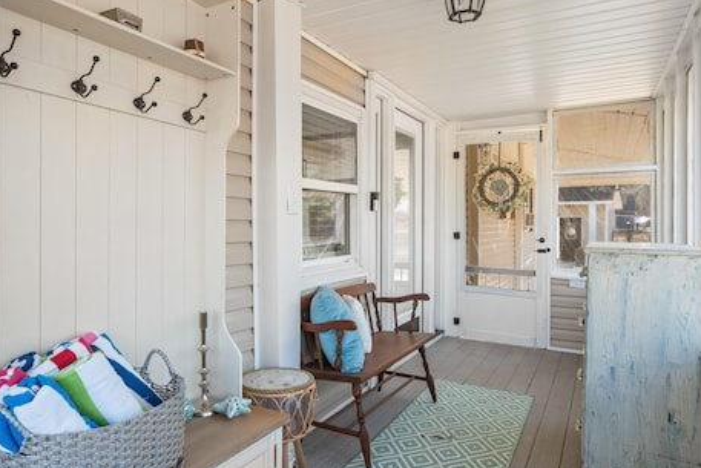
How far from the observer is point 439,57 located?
10.9 feet

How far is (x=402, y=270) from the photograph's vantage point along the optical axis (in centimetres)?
446

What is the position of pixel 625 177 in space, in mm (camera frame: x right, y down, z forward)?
(2554, -531, 4515)

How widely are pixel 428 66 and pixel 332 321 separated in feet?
6.69

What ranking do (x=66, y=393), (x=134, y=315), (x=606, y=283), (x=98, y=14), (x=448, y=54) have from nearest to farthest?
(x=66, y=393) < (x=98, y=14) < (x=134, y=315) < (x=606, y=283) < (x=448, y=54)

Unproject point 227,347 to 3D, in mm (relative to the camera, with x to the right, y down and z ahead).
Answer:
(-533, 490, 2075)

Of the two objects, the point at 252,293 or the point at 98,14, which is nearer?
the point at 98,14

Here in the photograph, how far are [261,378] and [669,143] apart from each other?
3604mm

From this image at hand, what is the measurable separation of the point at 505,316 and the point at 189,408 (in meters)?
3.93

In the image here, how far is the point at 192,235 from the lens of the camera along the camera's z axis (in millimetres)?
2074

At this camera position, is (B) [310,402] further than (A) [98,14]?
Yes

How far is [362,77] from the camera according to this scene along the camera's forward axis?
11.6 ft

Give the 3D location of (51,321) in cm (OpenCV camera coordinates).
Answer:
(-99, 29, 157)

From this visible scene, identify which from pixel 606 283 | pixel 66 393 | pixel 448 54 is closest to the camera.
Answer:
pixel 66 393

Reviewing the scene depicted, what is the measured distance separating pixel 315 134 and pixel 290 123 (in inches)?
18.7

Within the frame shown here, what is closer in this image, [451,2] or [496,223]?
[451,2]

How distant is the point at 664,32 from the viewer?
2891 mm

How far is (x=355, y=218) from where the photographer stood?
3428mm

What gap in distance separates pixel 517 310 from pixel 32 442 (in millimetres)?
4595

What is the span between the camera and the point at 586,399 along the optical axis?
2232 millimetres

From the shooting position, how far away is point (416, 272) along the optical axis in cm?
462

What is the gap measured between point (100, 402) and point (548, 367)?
385 cm

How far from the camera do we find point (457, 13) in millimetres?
2251
